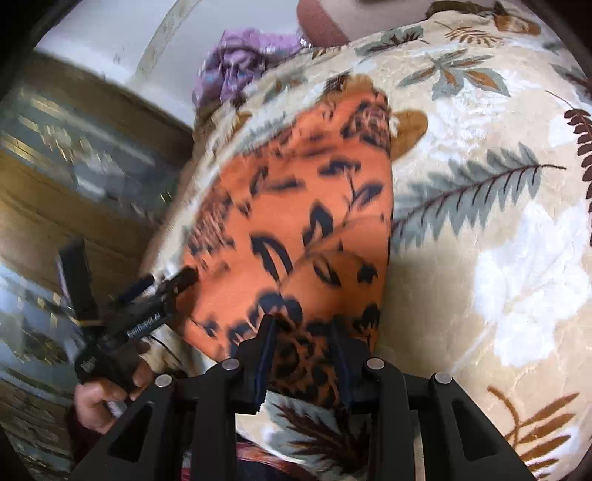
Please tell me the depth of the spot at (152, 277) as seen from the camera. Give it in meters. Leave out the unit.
0.263
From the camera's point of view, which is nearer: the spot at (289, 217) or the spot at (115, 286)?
spot at (289, 217)
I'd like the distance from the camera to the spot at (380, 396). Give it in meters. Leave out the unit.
0.060
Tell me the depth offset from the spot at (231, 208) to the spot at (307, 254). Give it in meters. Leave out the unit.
-0.057
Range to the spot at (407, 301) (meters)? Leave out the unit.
0.135
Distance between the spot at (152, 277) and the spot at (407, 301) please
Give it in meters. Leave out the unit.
0.300
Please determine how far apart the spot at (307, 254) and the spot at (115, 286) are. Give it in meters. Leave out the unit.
1.017
